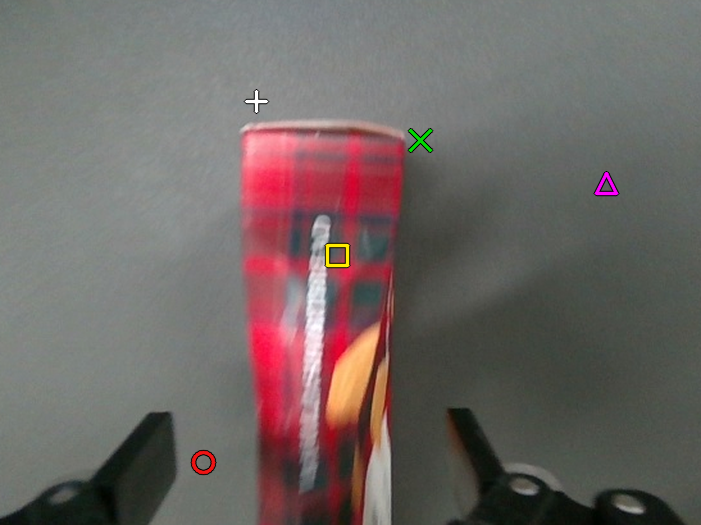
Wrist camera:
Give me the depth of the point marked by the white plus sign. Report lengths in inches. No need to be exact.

The depth is 8 inches.

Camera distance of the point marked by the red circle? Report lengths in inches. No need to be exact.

Estimated at 10 inches.

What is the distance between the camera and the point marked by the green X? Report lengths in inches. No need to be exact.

8 inches from the camera.

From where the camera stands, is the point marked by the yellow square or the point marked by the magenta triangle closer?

The point marked by the yellow square.

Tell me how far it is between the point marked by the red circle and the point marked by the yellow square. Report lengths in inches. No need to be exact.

I'd say 6 inches.

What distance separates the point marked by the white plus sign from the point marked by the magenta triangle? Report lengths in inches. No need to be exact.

Somewhere around 6 inches.

